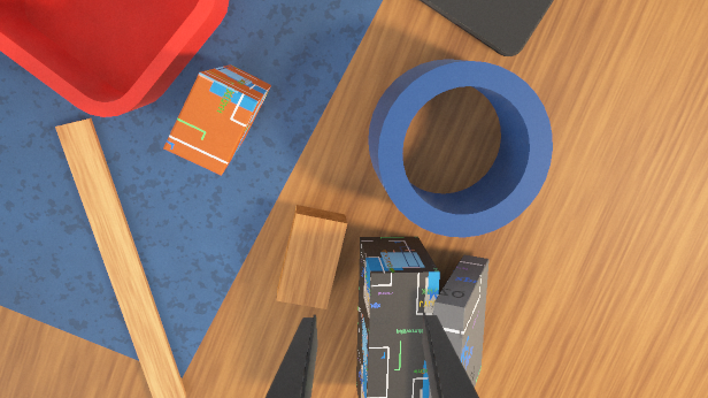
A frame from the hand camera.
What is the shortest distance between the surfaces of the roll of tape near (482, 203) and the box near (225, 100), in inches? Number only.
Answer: 2.6
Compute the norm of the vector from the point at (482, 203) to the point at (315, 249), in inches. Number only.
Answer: 4.3
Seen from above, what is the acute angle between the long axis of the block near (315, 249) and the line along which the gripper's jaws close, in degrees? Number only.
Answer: 75
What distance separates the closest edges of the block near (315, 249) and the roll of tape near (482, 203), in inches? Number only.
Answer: 1.3
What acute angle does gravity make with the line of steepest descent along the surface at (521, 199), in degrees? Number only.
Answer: 90
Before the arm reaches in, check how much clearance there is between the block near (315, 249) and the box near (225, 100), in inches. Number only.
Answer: 2.2
